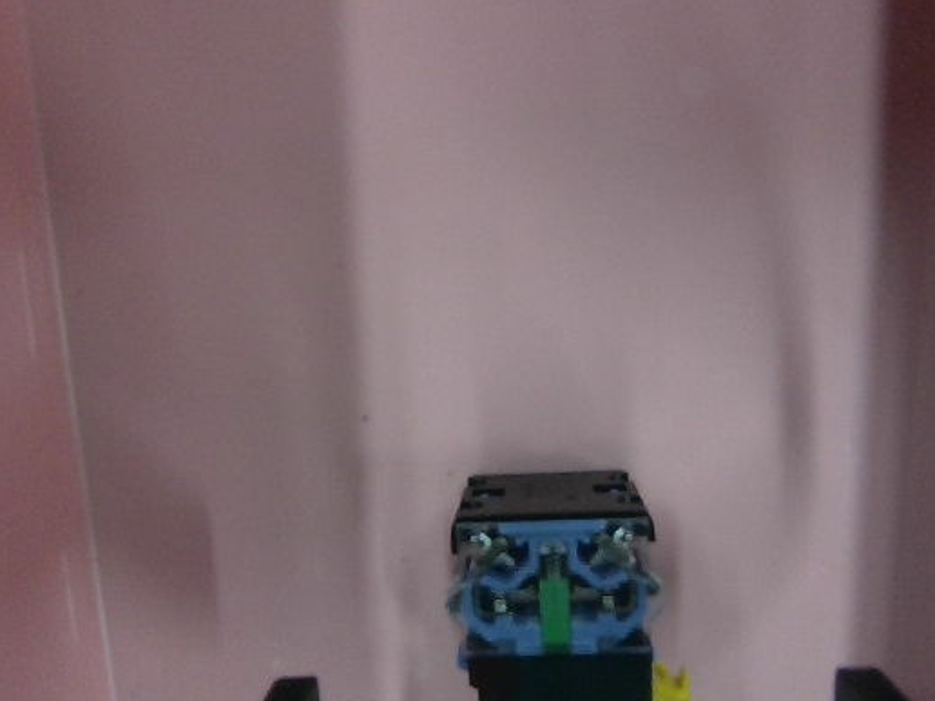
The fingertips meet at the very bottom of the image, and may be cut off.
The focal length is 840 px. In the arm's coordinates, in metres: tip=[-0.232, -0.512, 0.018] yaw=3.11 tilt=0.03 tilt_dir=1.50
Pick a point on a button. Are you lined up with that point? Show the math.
Button: pixel (553, 622)
Where the gripper would land: (571, 691)
Gap right in the picture ≈ -0.004 m
Gap up in the picture ≈ 0.020 m
Picture right, in the arm's axes = (cos(yaw), sin(yaw)) = (cos(3.11), sin(3.11)) = (-1.000, 0.032)
Picture up, in the arm's axes = (-sin(yaw), cos(yaw)) = (-0.032, -1.000)
Move = gap right * picture right + gap up * picture up = -0.004 * (-1.000, 0.032) + 0.020 * (-0.032, -1.000) = (0.003, -0.020) m
New position = tip + move = (-0.232, -0.512) + (0.003, -0.020) = (-0.229, -0.532) m
Length of the move = sqrt(0.003^2 + (-0.020)^2) = 0.02022 m
Lined up (within 0.02 m)? 0.02022 >= 0.02, so no
